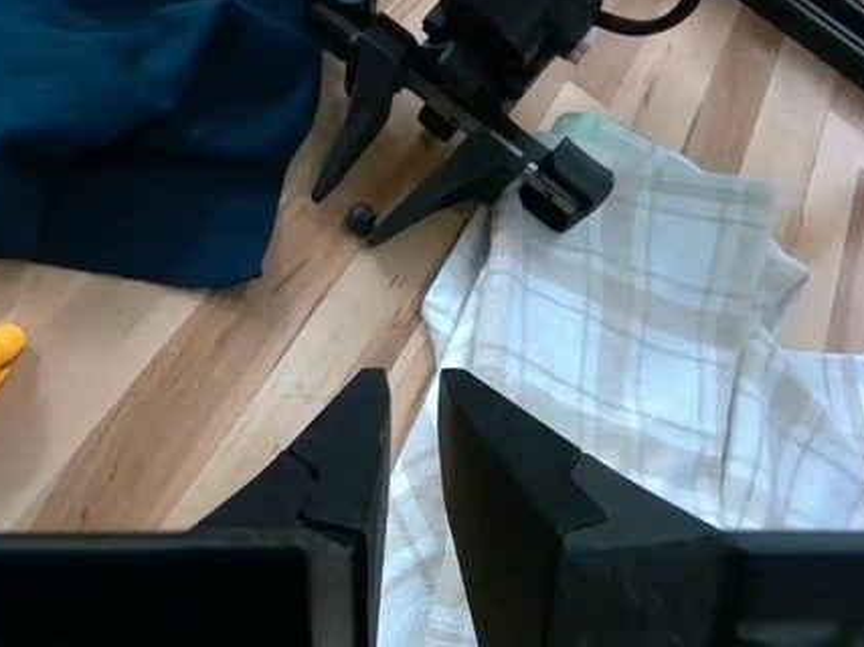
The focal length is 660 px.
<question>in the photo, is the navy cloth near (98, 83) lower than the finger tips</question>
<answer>no</answer>
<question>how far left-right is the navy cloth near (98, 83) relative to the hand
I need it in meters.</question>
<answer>left: 0.122 meters</answer>
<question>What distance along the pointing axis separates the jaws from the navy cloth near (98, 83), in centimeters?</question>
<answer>around 19.0 centimeters</answer>
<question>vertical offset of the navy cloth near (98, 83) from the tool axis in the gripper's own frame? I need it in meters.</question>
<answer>up: 0.043 meters</answer>
